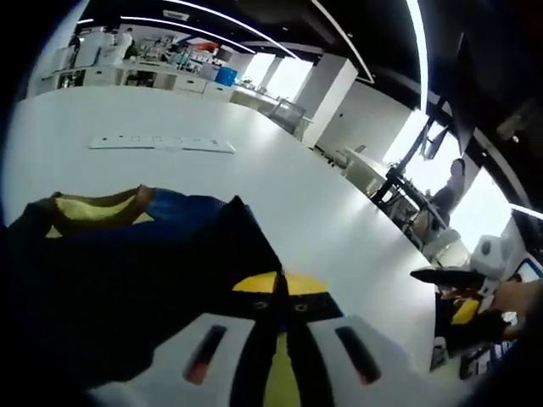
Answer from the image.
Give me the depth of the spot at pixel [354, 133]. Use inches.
Estimated at 168.7in.
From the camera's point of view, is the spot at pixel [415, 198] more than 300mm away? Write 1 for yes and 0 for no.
1
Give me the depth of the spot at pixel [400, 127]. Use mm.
3531mm.
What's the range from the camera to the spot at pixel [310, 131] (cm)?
The depth is 405.3cm.
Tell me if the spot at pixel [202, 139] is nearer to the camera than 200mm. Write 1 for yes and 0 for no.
0
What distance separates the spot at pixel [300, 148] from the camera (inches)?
Close to 26.6in.
